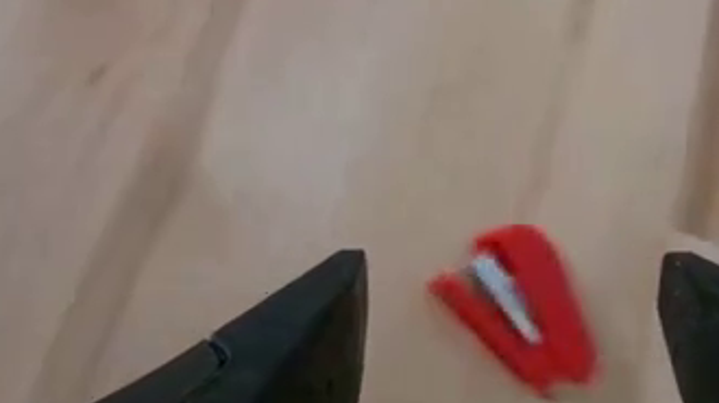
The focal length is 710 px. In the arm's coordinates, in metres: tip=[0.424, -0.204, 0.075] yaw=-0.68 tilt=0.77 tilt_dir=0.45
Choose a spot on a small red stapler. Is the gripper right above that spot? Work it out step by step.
Small red stapler: at (513, 306)
Spot straight below the gripper: (392, 331)
Gap right in the image ≈ 0.025 m
Gap up in the image ≈ 0.006 m
Image right, in the arm's axes = (cos(yaw), sin(yaw)) = (cos(-0.68), sin(-0.68)) = (0.778, -0.629)
Image up, in the arm's axes = (-sin(yaw), cos(yaw)) = (0.629, 0.778)
Move = gap right × image right + gap up × image up = 0.025 × (0.778, -0.629) + 0.006 × (0.629, 0.778) = (0.023, -0.011) m
Goal = tip + move = (0.424, -0.204) + (0.023, -0.011) = (0.447, -0.215) m
Length of the move = √(0.023² + (-0.011)²) = 0.025 m
Lined up (within 0.02 m)? 0.025 ≥ 0.02, so no
